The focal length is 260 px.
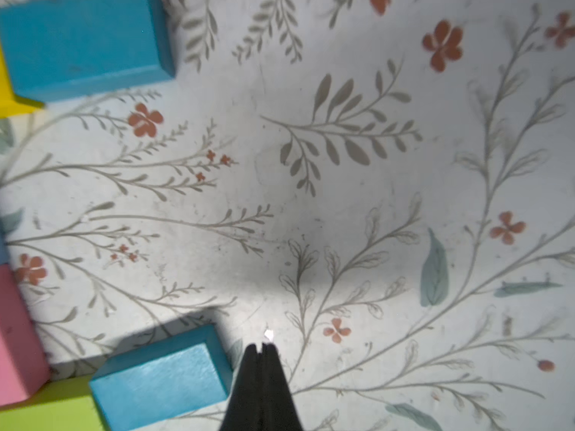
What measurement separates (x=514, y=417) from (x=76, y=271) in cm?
23.1

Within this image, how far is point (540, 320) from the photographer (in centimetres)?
13.4

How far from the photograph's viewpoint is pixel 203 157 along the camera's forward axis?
0.366ft

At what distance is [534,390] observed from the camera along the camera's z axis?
14.0 cm

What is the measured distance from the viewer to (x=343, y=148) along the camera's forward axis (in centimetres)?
11.5

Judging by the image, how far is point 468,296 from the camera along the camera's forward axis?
0.130 metres

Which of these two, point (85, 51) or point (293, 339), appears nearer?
point (85, 51)

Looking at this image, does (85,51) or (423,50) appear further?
(423,50)

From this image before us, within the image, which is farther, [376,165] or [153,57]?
[376,165]

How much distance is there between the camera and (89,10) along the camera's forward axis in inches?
3.45

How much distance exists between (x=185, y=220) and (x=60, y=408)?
0.103 meters

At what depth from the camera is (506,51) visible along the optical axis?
113 mm

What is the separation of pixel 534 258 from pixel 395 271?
0.063m

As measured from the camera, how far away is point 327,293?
0.126m

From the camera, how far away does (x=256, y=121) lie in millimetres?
111

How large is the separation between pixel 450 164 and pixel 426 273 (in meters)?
0.047

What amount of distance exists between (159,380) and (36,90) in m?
0.126

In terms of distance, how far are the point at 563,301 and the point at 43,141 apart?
251 millimetres

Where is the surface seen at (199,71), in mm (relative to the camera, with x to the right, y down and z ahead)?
(-38, -58, 106)

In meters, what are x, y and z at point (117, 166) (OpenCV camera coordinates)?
(-0.078, -0.021, 0.110)

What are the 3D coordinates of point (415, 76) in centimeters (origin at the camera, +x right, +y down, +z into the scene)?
(5.3, -5.5, 11.2)
